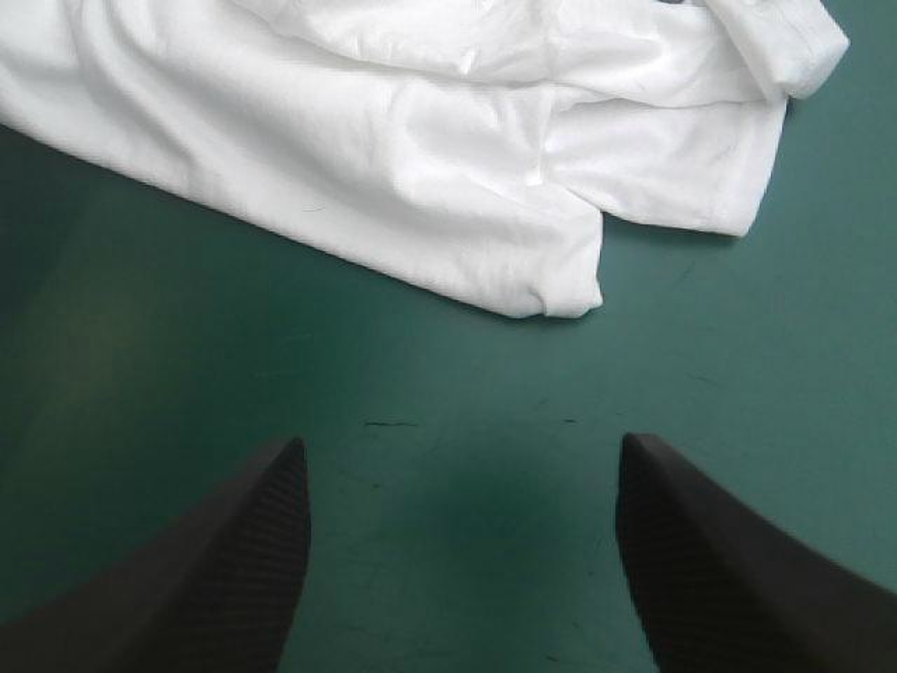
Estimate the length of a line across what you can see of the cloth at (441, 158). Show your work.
Real size ≈ 30.6 cm
Opposite edges: (81, 158), (774, 158)
Size in the image = 774 − 81 = 693 px
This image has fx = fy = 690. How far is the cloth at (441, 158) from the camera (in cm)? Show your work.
Depth = focal length × real size / size in the image = 690 × 30.6 / 693 = 30.5 cm
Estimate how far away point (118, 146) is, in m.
0.311
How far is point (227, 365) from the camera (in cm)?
29.9
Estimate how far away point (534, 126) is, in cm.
31.2
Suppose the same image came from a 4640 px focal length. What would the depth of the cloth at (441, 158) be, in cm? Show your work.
Depth = focal length × real size / size in the image = 4640 × 30.6 / 693 = 204.9 cm
